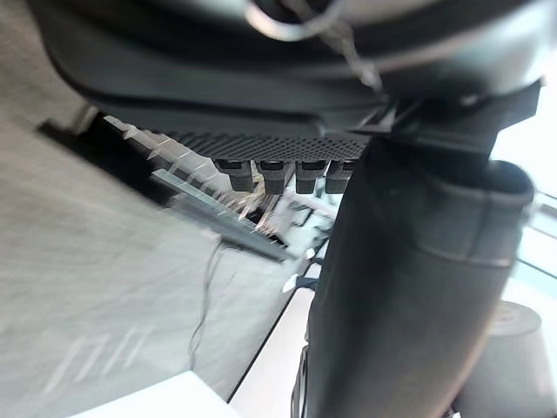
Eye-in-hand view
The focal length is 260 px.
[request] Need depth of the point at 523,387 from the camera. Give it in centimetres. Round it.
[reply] 29 cm.
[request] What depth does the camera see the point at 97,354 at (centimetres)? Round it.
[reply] 110 cm.
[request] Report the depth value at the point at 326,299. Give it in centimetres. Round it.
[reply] 7 cm.
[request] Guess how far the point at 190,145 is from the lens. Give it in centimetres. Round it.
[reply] 8 cm.
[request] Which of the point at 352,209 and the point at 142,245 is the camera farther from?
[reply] The point at 142,245.
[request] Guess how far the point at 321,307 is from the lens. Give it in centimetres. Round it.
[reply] 7 cm.
